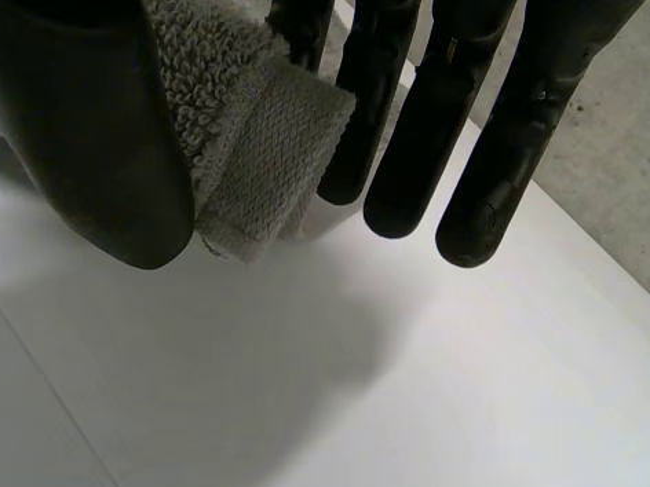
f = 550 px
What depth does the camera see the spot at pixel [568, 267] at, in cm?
Its depth is about 43.3 cm.

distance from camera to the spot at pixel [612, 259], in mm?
About 522 mm from the camera.

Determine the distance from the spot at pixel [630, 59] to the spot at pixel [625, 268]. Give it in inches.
Straight line: 7.7 in.

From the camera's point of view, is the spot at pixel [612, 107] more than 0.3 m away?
yes

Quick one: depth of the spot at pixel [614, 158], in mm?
I'd estimate 526 mm.

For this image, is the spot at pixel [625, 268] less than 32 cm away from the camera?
no

